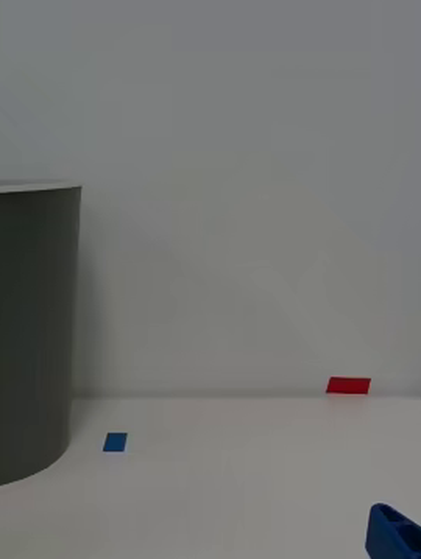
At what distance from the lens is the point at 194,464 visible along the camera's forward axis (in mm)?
500

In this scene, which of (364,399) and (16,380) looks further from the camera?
(364,399)

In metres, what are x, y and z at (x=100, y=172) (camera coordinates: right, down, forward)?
(-0.104, -0.100, 0.581)

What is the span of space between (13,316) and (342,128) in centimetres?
34.9

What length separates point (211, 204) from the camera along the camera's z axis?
1.968 feet

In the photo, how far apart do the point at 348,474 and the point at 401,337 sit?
0.202 metres

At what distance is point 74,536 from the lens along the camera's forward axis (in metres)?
0.395

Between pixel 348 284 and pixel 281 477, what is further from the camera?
pixel 348 284

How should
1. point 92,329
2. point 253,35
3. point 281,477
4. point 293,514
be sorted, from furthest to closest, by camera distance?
point 92,329 > point 253,35 > point 281,477 > point 293,514

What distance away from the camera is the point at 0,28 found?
54.2 centimetres

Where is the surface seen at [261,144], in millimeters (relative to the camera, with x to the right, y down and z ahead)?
(45, -123, 591)

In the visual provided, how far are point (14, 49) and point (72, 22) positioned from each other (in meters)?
0.056

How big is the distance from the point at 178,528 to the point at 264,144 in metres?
0.355

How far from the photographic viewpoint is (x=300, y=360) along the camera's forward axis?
646 mm

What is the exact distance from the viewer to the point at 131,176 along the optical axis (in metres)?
0.585

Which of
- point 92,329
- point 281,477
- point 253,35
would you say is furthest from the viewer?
point 92,329

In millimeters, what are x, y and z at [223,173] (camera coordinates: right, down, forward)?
(11, -98, 594)

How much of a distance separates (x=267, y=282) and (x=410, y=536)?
0.493 metres

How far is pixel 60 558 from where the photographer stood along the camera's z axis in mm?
372

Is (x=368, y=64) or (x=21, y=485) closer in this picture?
(x=21, y=485)

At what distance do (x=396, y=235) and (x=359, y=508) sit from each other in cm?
28.3

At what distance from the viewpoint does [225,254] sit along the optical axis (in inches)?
24.14

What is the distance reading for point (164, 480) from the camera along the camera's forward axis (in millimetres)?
472
